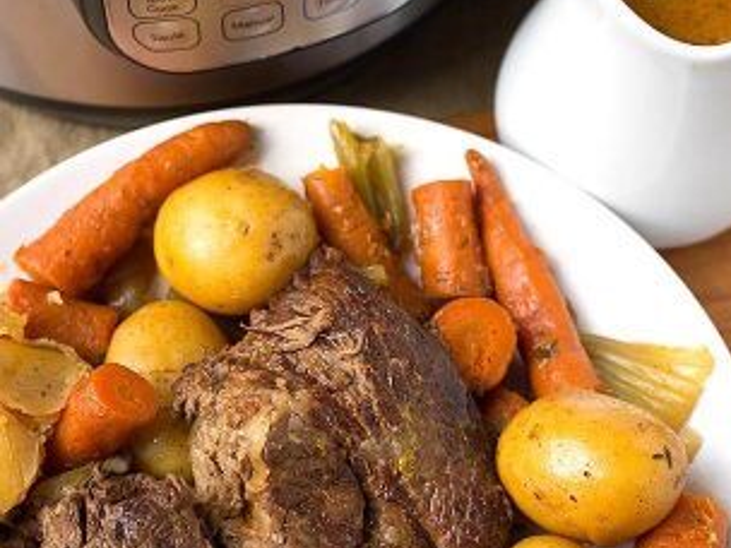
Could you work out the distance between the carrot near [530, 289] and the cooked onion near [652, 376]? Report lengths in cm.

I'd say 5.5 centimetres.

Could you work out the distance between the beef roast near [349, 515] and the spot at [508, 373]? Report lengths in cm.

I'd say 10.7 centimetres.

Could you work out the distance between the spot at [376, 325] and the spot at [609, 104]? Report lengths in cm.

I'd say 12.5 centimetres.

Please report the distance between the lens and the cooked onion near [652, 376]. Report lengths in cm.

Roughly 85.3 centimetres from the viewpoint.

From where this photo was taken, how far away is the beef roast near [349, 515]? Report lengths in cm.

78.7 centimetres or so.

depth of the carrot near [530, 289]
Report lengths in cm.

Around 86.0 centimetres.

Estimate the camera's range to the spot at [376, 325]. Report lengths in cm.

Looks like 81.2 centimetres.

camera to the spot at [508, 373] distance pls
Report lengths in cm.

That's 86.5 centimetres.

